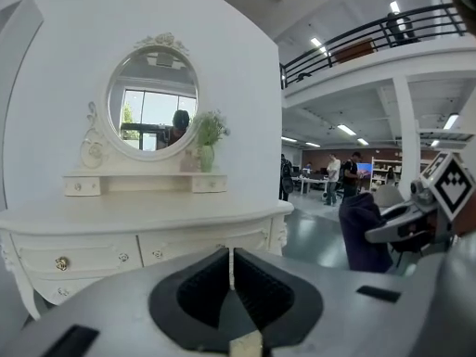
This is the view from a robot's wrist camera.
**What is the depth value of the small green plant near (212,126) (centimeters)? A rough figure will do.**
About 64 centimetres.

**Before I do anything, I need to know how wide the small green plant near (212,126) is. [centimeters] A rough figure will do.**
About 14 centimetres.

